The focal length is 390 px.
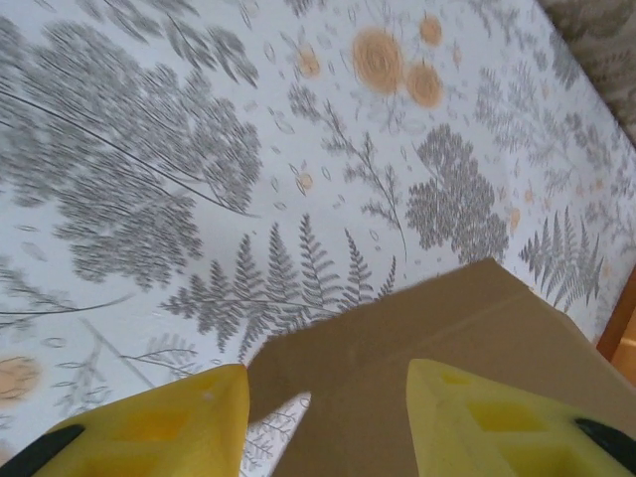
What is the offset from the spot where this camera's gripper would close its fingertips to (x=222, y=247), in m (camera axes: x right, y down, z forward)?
(-0.052, -0.030, 0.104)

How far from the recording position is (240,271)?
0.20m

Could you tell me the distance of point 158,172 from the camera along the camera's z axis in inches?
7.08

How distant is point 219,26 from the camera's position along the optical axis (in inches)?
7.52

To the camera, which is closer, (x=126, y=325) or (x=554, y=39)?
(x=126, y=325)

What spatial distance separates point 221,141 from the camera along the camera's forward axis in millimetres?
195

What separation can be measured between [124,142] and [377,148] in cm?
14.5

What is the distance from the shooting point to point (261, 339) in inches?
8.34

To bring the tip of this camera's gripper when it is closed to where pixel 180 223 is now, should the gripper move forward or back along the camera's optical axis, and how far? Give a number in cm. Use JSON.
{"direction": "forward", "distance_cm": 9.3}

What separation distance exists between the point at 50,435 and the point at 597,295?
49.3cm

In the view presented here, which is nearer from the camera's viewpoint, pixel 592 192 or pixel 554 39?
pixel 554 39

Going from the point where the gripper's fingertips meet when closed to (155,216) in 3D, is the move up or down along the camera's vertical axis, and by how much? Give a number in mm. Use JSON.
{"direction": "up", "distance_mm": 45}

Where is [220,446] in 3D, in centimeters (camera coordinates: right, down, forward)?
(-1.9, 3.8, 7.1)

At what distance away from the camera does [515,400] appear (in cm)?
7.0

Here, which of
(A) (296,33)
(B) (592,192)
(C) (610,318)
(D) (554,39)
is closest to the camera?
(A) (296,33)

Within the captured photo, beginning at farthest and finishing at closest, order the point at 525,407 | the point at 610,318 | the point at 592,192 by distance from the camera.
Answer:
the point at 610,318
the point at 592,192
the point at 525,407

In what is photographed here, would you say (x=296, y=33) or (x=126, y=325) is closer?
(x=126, y=325)

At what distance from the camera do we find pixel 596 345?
419 mm

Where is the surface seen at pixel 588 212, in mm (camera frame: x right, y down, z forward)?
(276, -28, 396)

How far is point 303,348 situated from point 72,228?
5.23 inches

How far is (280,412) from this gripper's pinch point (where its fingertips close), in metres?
0.14

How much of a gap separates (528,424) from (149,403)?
68mm

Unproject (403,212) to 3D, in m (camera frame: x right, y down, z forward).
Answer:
(0.056, -0.018, 0.261)

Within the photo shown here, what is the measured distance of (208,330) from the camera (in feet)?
0.64

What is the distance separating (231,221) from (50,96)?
9.2cm

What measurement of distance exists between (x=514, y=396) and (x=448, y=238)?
0.22 metres

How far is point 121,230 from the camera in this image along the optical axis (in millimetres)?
173
